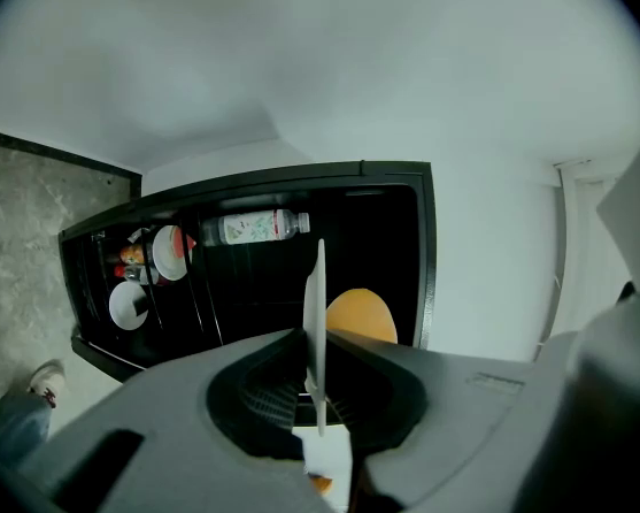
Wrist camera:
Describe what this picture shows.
A gripper holds a thin, pale item in front of a black shelf unit that has a clear bottle with a label, some white round dishes and a yellow-orange item on it, with part of a person's leg and shoe at the lower left.
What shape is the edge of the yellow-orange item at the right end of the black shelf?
Rounded
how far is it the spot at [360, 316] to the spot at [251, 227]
around 25.9 centimetres
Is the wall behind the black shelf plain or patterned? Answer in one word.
Plain
